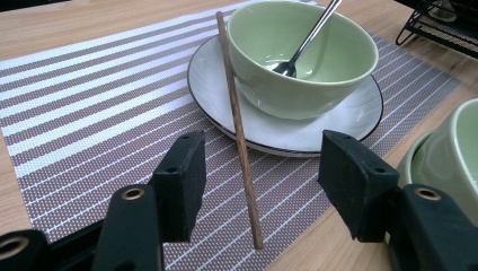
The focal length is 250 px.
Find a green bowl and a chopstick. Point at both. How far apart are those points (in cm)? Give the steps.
Green bowl: pixel (271, 25), depth ~ 23.4 cm
Chopstick: pixel (229, 73), depth ~ 20.9 cm
Offset across the image ~ 6.6 cm
Depth offset = 23.4 - 20.9 = 2.5 cm
Total distance = sqrt(offset across the image**2 + depth offset**2) = sqrt(6.6**2 + 2.5**2) = 7.1 cm
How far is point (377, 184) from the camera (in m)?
0.070
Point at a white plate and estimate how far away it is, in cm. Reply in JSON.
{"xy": [284, 138], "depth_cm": 21.1}
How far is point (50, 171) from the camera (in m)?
0.179
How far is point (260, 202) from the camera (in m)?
0.182
